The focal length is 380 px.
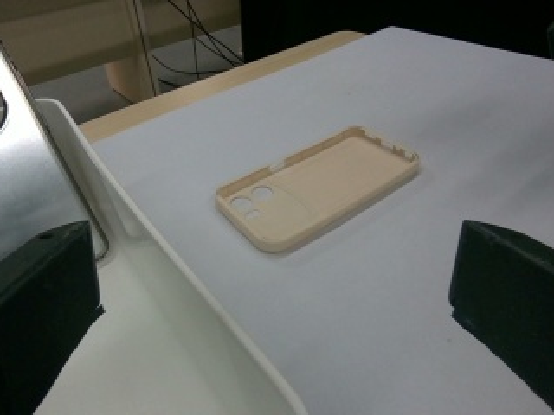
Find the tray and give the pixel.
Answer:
[163, 286]

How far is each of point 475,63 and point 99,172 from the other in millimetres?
506

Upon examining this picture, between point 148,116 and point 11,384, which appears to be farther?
point 148,116

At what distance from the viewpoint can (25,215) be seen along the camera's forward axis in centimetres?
22.9

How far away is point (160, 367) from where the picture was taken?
0.200 metres

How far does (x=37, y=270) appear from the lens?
0.067 m

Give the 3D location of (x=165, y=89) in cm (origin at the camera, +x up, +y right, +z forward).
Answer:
(65.7, -62.0, 203.3)

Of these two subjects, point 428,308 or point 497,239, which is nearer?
point 497,239

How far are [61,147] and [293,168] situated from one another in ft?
0.617

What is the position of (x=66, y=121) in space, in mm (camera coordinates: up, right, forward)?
(54, -132, 224)

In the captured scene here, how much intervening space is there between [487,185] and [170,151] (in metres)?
0.283

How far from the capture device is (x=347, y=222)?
289 millimetres

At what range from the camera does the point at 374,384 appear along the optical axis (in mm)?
196

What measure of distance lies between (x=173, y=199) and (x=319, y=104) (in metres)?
0.215

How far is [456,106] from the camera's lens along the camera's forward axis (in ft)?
1.390

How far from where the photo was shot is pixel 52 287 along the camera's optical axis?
0.071 metres

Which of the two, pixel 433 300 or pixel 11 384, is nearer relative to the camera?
pixel 11 384

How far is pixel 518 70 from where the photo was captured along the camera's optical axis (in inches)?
19.32
